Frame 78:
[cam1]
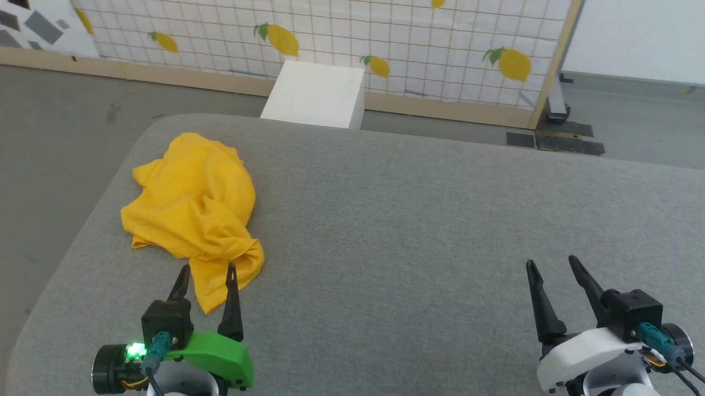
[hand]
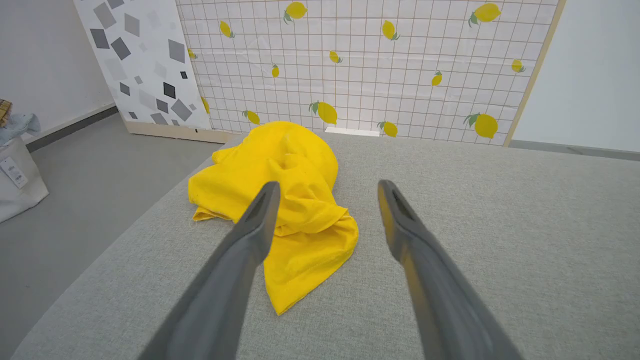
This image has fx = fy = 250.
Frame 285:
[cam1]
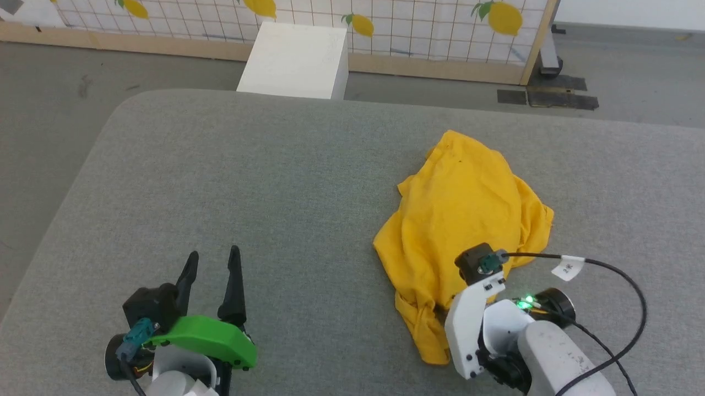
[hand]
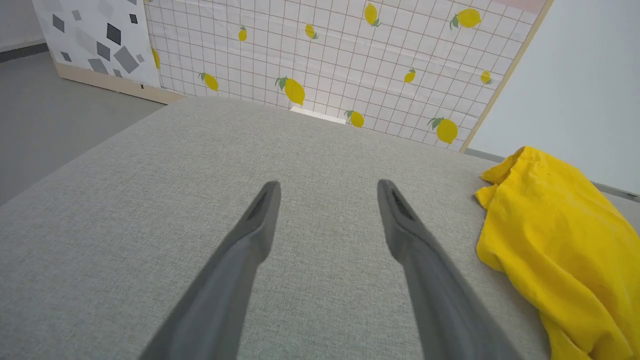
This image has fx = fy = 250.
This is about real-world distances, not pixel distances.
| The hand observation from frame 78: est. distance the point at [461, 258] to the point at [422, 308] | 8 inches |
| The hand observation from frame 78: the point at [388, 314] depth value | 8 inches |
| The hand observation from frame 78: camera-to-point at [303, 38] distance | 33 inches |
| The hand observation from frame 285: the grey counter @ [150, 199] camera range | 9 inches |
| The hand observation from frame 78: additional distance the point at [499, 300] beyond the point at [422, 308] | 5 inches |
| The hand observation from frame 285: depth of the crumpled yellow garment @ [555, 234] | 9 inches |
